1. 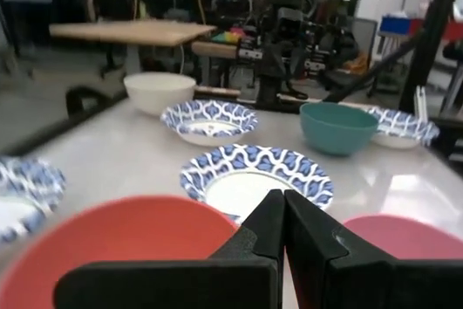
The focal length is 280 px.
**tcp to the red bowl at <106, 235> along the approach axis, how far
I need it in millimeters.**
83 millimeters

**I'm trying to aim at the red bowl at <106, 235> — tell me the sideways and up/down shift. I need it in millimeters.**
125 millimeters left / 76 millimeters down

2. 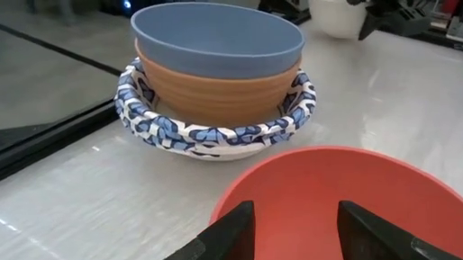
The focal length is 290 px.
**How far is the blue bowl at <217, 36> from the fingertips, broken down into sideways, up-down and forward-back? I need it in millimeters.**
68 millimeters left / 77 millimeters up / 254 millimeters forward

